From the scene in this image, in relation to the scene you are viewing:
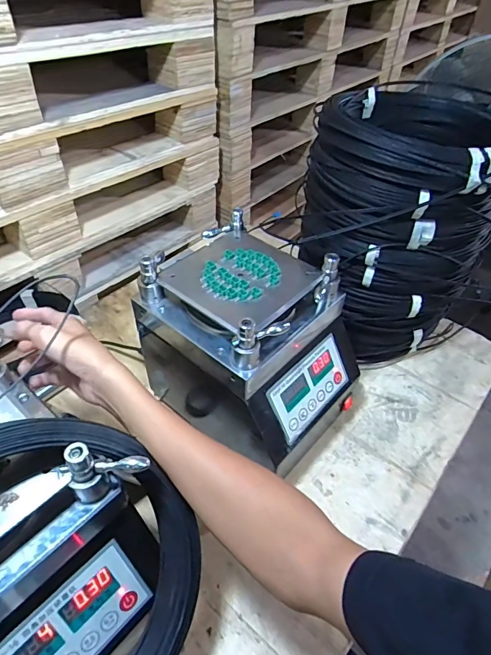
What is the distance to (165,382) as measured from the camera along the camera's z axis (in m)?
0.763

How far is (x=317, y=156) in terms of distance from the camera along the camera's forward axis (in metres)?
0.679

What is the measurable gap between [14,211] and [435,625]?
0.884 metres

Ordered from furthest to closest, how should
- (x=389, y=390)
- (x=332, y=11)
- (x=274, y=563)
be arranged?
(x=332, y=11)
(x=389, y=390)
(x=274, y=563)

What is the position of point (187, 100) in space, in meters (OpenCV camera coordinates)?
(-0.132, -0.523, 0.985)

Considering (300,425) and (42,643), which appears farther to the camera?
(300,425)

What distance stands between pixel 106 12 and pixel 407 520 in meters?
1.224

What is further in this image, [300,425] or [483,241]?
[483,241]

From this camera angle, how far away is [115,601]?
16.46 inches

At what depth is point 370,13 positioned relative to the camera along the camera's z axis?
1.518 m

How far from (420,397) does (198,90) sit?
2.744 ft

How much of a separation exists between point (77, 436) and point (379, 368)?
24.37 inches

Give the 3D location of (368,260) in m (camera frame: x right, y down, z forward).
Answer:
(0.197, -0.107, 0.675)

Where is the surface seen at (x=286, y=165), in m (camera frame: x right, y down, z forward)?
(0.139, -0.548, 1.442)

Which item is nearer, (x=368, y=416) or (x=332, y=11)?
(x=368, y=416)

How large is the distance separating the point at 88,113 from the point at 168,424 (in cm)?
71.3

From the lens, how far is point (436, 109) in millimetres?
740

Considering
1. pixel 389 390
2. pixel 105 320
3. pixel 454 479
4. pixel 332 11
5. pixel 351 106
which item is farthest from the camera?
pixel 454 479

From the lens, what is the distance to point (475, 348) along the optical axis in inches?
34.69

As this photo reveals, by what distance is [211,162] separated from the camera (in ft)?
3.855

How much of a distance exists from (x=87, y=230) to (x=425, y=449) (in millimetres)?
851

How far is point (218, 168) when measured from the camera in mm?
1209

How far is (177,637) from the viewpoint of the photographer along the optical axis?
401 mm
